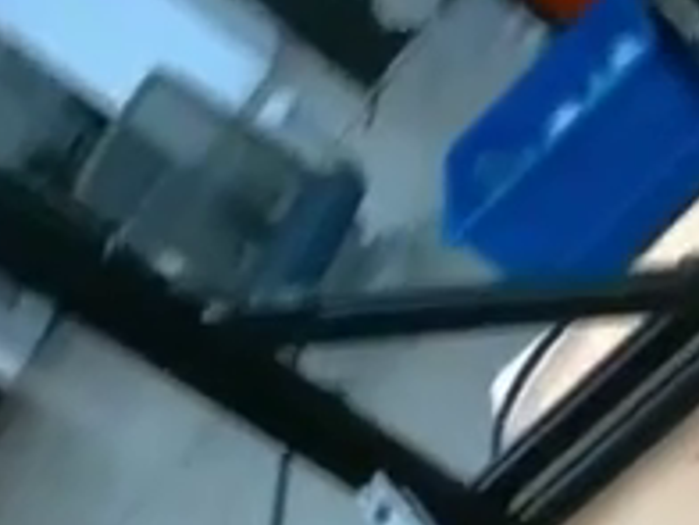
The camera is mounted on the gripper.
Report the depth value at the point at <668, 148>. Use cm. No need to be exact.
221 centimetres

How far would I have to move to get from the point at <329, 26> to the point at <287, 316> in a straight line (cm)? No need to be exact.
407 centimetres

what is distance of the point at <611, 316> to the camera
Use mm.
591 millimetres

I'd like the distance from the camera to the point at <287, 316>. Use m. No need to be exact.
0.59 metres

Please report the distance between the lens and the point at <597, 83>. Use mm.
2396 millimetres

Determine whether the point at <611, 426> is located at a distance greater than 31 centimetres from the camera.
yes

